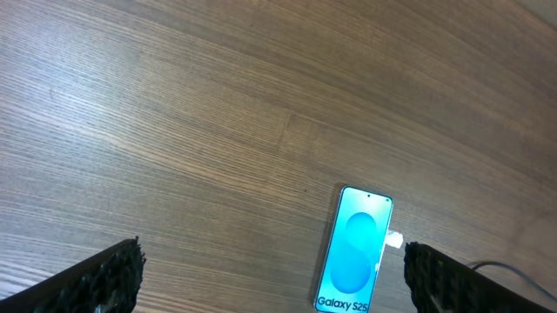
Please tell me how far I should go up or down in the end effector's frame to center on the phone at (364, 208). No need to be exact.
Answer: 13 cm down
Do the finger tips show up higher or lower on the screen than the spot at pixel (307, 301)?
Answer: higher
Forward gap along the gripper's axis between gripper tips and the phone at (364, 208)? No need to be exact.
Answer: around 20 cm
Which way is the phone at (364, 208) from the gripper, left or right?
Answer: right
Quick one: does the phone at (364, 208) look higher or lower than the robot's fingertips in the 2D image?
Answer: higher
